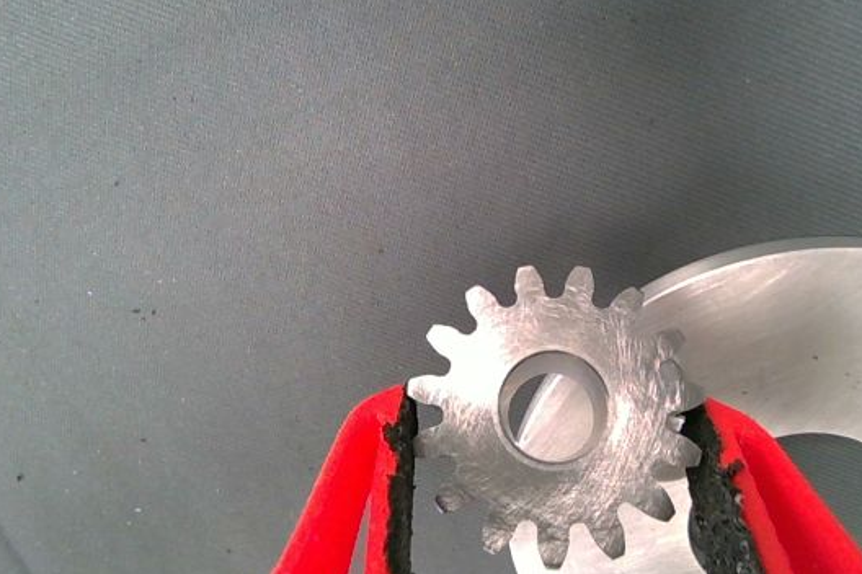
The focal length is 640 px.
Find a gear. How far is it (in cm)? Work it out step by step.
Location: (629, 372)
Endpoints: (418, 436), (697, 391)
Size in the image = sqrt((697 - 418)^2 + (436 - 391)^2) = 283 px
True size: about 3.8 cm
Depth = focal length * true size / size in the image = 640 * 3.8 / 283 = 8.6 cm
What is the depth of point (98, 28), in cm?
12.6
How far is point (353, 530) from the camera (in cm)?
7.2
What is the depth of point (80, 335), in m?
0.151
